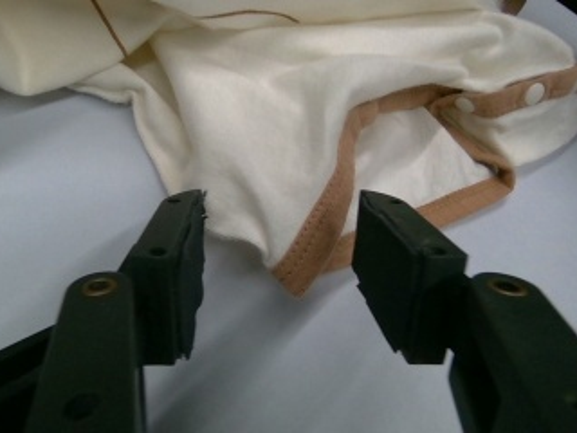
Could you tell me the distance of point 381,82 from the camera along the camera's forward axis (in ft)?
0.442

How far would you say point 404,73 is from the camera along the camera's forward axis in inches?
5.53

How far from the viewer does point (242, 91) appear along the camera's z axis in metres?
0.122

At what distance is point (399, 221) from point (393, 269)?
0.43 inches

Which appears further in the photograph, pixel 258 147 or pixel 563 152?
pixel 563 152

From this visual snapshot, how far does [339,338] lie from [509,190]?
0.110 m

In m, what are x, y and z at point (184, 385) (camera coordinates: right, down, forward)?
(-0.027, 0.044, 0.099)

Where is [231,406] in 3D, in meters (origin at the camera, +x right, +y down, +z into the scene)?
(-0.015, 0.050, 0.101)

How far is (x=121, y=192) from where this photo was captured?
0.109 meters

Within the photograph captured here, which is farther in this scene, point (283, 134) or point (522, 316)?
point (283, 134)

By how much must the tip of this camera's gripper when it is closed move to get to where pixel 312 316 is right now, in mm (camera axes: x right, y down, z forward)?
(7, 24, 9)

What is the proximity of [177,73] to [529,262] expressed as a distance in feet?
0.514

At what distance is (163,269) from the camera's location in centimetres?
6.9

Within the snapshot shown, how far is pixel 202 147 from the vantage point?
0.109 meters

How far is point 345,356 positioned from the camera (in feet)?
0.391

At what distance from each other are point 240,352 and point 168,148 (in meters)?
0.064

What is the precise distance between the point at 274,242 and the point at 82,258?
0.055 metres

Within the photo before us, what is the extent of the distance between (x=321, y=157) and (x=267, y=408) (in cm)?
7.1

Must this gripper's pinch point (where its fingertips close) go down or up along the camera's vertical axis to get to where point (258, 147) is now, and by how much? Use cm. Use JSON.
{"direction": "up", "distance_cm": 2.7}

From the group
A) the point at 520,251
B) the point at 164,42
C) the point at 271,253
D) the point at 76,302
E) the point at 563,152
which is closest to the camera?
the point at 76,302

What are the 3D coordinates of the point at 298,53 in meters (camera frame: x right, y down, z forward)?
(0.003, -0.057, 0.137)

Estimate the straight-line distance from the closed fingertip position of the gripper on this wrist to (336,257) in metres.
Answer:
0.019

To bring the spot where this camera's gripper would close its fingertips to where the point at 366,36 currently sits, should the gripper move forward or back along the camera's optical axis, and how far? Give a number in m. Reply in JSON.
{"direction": "forward", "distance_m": 0.036}

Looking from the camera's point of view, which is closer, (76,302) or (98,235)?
(76,302)

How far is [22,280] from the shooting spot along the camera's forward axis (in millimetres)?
97

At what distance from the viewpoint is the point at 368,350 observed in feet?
0.403

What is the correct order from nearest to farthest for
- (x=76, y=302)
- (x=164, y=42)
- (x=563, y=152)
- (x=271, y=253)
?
(x=76, y=302), (x=271, y=253), (x=164, y=42), (x=563, y=152)
